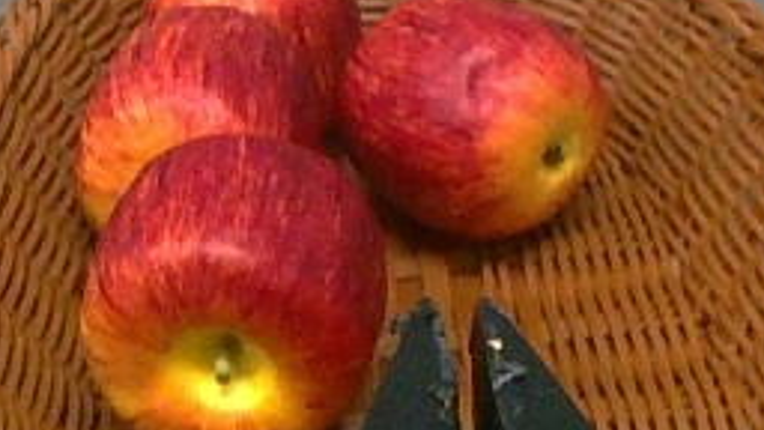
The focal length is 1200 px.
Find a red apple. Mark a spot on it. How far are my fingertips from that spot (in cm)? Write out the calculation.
Where the fingertips would meet: at (428, 319), depth ~ 10.2 cm
Red apple: at (201, 67), depth ~ 30.5 cm
Forward = object depth - fingertip depth = 30.5 - 10.2 = 20.3 cm
Right of the fingertips ~ -4.0 cm
Down from the fingertips ~ -2.2 cm
Total distance = sqrt(forward**2 + right**2 + down**2) = sqrt(20.3**2 + (-4.0)**2 + (-2.2)**2) = 20.8 cm
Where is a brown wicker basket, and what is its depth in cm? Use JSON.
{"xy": [759, 303], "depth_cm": 30.5}
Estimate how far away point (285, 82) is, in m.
0.313
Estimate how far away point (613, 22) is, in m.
0.409
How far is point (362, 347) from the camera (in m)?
0.254
